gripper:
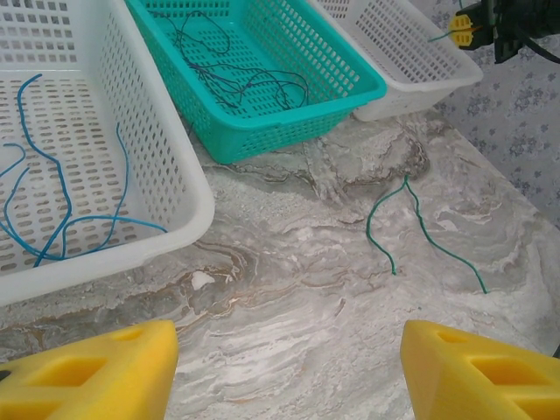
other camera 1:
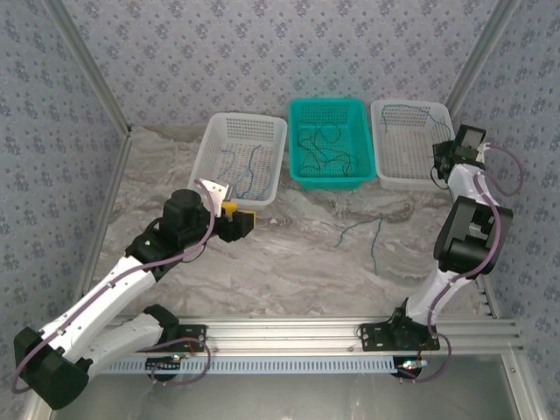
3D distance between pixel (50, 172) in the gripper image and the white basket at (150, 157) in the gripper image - 10.7 cm
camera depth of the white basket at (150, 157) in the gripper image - 32.0 cm
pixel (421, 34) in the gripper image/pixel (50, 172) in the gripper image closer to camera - Pixel (50, 172) in the gripper image
